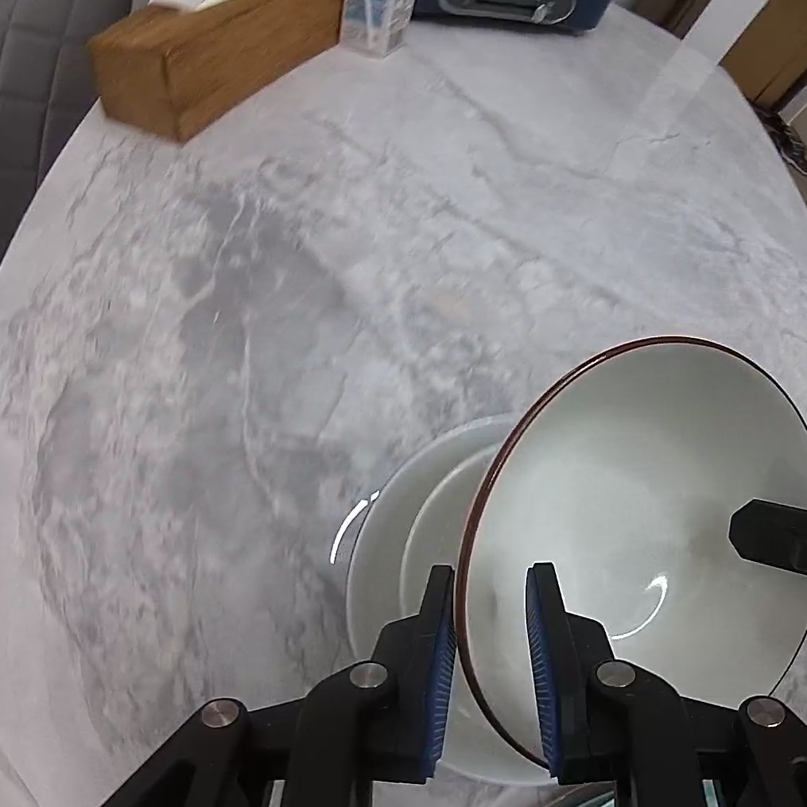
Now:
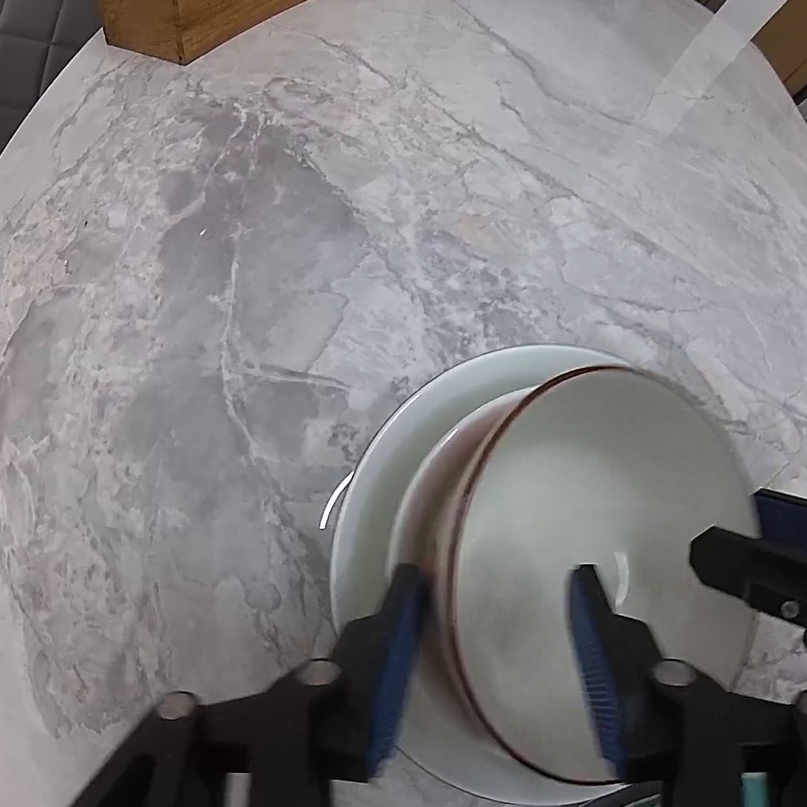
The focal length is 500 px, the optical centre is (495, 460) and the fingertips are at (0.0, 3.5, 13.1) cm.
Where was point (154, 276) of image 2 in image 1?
[177, 356]
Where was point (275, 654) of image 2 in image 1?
[301, 672]
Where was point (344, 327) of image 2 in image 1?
[345, 398]
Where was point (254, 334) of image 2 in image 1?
[269, 407]
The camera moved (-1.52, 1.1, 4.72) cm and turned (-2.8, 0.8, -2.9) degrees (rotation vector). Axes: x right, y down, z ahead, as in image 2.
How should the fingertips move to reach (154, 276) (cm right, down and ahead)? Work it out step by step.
Match in image 1: (177, 356)
Lens distortion: too large to triangulate
Depth by eye ≈ 20.8 cm
Right of the camera ≈ -18.3 cm
Down from the camera ≈ -9.9 cm
From the fingertips = (right, down, depth) - fingertips = (-18.3, -9.9, 20.8) - (0.0, 3.5, 13.1) = (-18.3, -13.4, 7.7) cm
Between the fingers? no
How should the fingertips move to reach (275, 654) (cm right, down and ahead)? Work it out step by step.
Match in image 1: (301, 672)
Lens distortion: too large to triangulate
Depth by eye ≈ 19.4 cm
Right of the camera ≈ -9.8 cm
Down from the camera ≈ 8.6 cm
From the fingertips = (right, down, depth) - fingertips = (-9.8, 8.6, 19.4) - (0.0, 3.5, 13.1) = (-9.8, 5.1, 6.3) cm
Between the fingers? no
